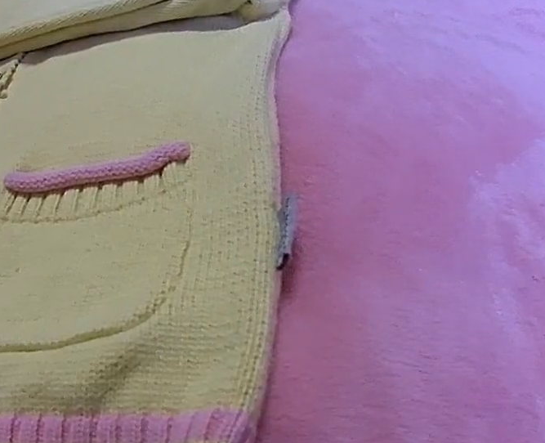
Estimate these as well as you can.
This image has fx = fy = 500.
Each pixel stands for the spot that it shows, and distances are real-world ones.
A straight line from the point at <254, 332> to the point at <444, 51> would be 17.5 cm long.
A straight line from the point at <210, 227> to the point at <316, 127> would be 6.3 cm long.
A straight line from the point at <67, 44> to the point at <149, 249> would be 17.6 cm long.
